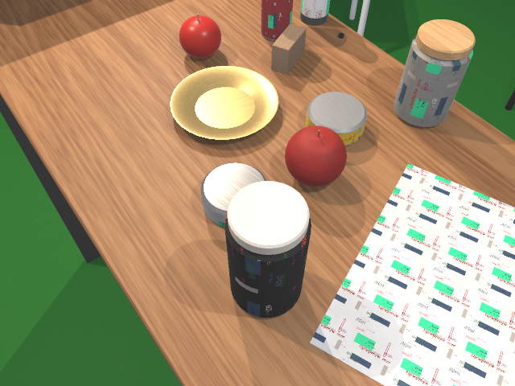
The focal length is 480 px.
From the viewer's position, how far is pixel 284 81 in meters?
0.777

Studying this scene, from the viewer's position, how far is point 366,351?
0.512 meters

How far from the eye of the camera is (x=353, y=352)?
1.680 ft

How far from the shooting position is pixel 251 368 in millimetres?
502

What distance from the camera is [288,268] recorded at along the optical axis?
44.9cm

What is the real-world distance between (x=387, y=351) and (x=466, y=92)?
6.301 feet

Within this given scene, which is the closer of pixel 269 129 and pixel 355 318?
pixel 355 318

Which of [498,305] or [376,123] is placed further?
[376,123]

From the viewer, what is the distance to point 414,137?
70.3 centimetres

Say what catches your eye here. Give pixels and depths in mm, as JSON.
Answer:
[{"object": "can", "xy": [338, 115], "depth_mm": 680}]

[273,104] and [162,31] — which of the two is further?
[162,31]

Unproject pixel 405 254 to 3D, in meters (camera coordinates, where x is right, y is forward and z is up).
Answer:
(0.179, 0.584, -0.075)

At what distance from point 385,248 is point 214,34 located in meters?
0.435

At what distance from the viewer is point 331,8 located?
2548mm

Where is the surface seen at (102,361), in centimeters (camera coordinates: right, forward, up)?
(-45.8, 142.8, -49.9)

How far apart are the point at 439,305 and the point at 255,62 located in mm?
482

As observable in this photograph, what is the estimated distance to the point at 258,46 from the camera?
2.735 ft

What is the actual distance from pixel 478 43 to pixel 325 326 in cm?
226.8
